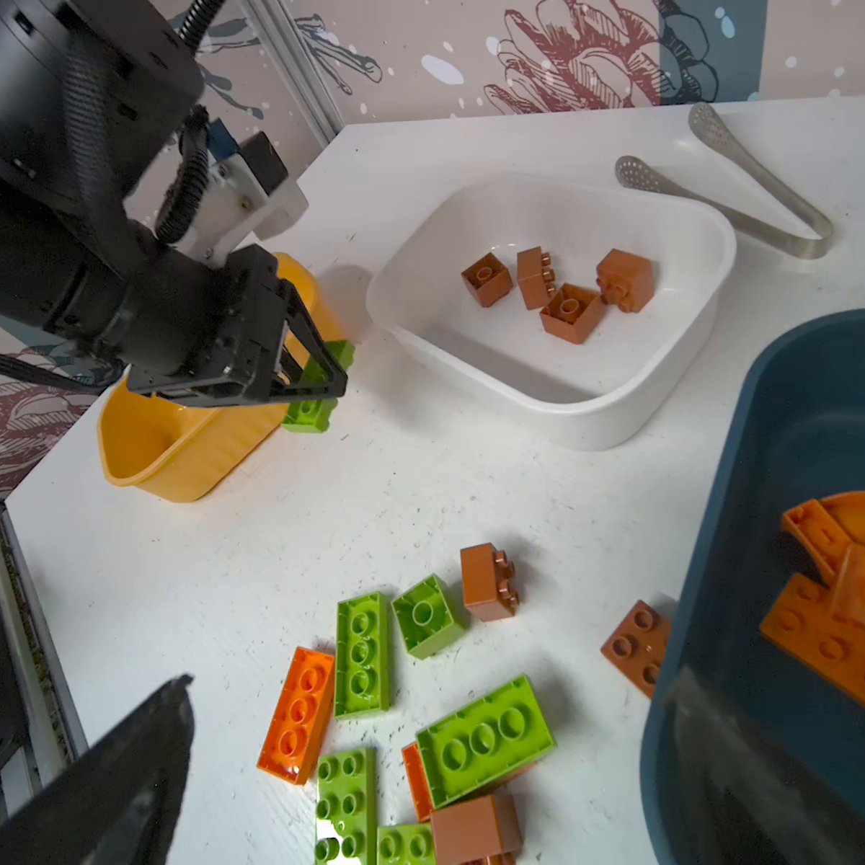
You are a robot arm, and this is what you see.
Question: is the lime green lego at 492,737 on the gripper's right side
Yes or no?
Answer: Yes

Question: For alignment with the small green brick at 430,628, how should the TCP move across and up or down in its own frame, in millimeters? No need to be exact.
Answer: It's 1 mm left and 139 mm down in the gripper's frame.

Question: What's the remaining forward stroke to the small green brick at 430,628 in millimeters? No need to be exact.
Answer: 140 mm in the pointing direction.

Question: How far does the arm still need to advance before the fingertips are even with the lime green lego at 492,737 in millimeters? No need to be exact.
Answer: Estimated 82 mm.

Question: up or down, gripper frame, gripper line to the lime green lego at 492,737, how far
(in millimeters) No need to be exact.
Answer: About 142 mm down.

